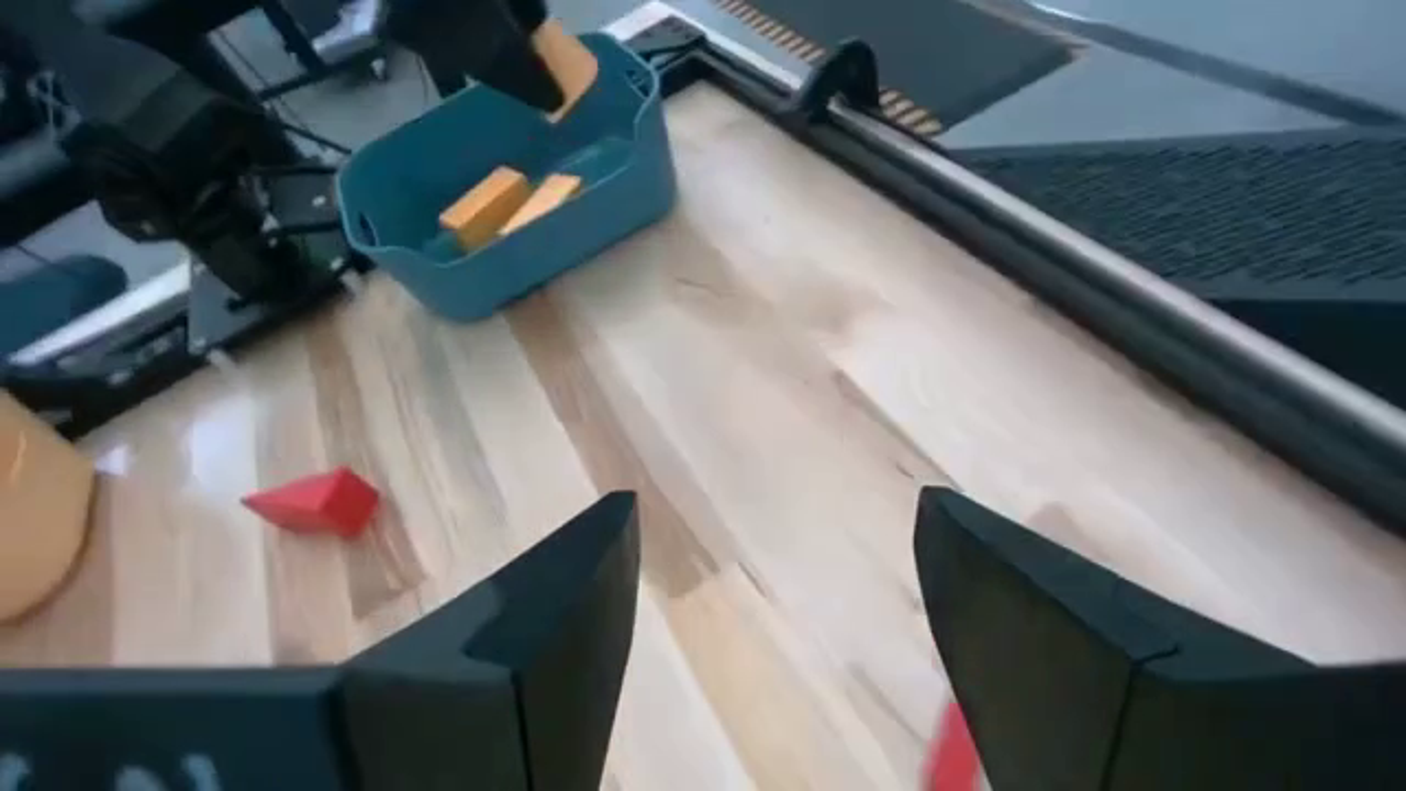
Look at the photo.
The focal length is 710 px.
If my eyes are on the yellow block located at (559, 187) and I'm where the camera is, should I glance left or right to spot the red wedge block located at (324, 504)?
left
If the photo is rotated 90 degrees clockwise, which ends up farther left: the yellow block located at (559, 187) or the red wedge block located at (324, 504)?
the red wedge block
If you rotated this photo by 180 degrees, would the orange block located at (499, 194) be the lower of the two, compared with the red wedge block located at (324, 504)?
yes
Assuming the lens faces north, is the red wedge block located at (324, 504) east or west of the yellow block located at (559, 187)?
west
